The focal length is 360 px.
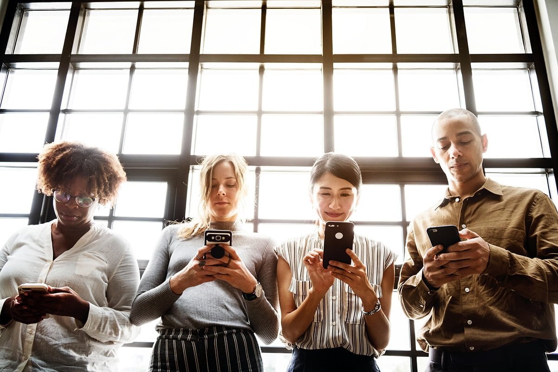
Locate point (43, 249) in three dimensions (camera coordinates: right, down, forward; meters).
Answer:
(-1.16, 0.31, 1.79)

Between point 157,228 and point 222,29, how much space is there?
5.31 feet

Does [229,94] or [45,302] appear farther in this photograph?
[229,94]

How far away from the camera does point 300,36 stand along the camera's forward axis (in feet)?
9.18

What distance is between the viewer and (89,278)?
5.65 ft

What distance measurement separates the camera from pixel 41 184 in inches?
79.5

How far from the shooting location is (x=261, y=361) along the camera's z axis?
5.10 ft

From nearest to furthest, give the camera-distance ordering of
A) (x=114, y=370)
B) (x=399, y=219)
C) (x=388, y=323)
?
(x=388, y=323), (x=114, y=370), (x=399, y=219)

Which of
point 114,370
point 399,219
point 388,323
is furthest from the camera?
point 399,219

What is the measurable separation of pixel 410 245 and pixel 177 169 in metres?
1.53

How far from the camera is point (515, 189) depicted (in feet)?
5.34

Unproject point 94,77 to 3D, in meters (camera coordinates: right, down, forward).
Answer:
(-1.42, -0.84, 2.79)

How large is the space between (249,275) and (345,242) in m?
0.42

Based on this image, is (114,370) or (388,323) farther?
(114,370)

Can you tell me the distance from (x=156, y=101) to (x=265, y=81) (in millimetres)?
825

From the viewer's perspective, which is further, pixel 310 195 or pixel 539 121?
pixel 539 121

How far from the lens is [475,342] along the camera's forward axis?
1.39 meters

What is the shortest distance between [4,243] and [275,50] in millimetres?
2115

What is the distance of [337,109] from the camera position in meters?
2.59

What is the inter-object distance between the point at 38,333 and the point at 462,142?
6.89 feet

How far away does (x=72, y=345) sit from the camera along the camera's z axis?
63.3 inches

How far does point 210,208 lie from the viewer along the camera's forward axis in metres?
1.83

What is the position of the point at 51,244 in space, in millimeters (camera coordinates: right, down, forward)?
(-1131, 292, 1807)
